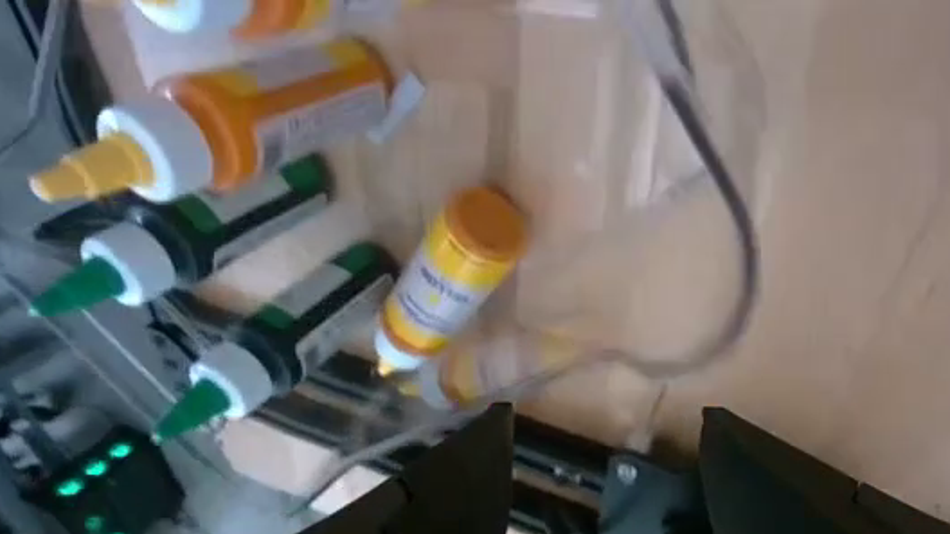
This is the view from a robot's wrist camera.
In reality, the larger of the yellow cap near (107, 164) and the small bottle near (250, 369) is the small bottle.
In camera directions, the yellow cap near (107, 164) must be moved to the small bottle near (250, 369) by 6 mm right, 61 mm down and 66 mm forward.
